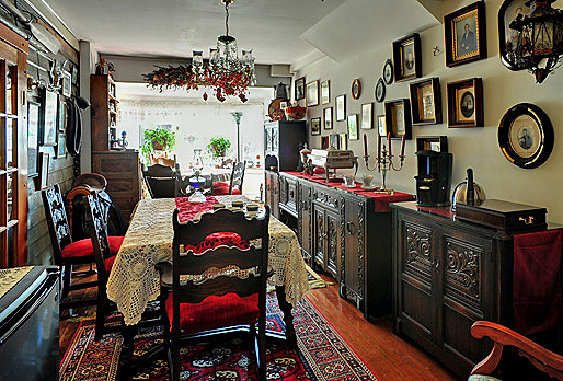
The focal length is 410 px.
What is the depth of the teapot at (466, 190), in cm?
235.4
